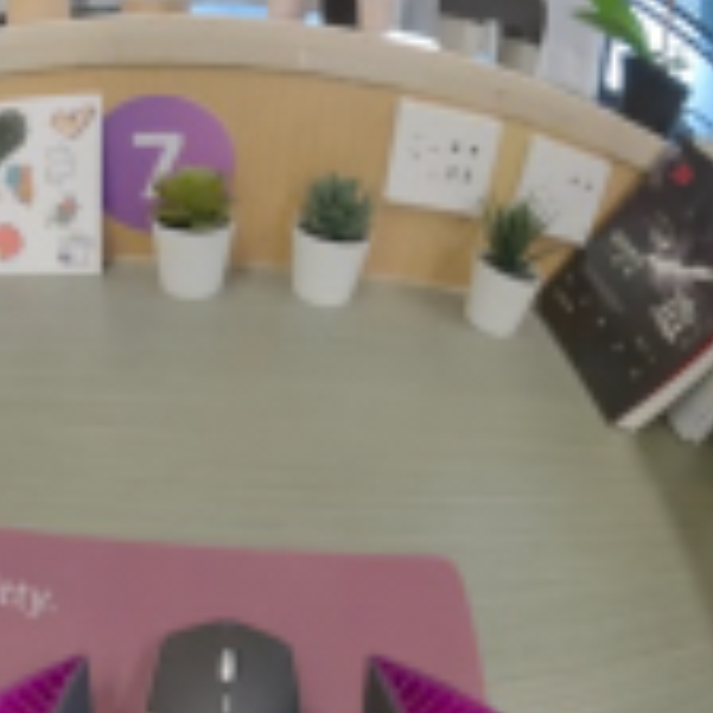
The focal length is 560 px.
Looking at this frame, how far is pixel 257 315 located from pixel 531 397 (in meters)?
0.216

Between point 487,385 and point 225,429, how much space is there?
0.200 metres

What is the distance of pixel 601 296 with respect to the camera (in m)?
0.467

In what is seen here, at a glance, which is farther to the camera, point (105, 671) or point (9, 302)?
point (9, 302)

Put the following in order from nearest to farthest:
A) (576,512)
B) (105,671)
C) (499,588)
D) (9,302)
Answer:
(105,671) < (499,588) < (576,512) < (9,302)

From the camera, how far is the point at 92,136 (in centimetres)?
37.2

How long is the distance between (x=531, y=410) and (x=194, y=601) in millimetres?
276

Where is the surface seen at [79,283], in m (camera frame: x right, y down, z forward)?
(-0.217, -0.065, 0.407)

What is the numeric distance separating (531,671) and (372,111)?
38.9 cm

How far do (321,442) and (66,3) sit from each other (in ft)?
1.404

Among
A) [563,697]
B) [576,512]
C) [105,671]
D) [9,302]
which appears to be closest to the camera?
[105,671]

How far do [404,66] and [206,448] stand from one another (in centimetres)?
32.1

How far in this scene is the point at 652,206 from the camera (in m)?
0.445

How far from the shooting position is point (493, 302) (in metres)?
0.451

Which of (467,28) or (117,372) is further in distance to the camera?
(467,28)

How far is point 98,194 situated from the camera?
15.50 inches

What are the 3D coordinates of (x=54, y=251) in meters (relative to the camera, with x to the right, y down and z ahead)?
(-0.239, -0.095, 0.403)

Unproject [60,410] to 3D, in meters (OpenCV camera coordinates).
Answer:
(-0.173, 0.028, 0.294)

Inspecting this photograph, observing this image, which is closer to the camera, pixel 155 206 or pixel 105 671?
pixel 105 671

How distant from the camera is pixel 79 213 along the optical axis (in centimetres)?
39.6

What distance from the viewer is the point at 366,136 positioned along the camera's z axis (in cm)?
42.1

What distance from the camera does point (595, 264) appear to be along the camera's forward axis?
0.484 meters

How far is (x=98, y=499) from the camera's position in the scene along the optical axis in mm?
251
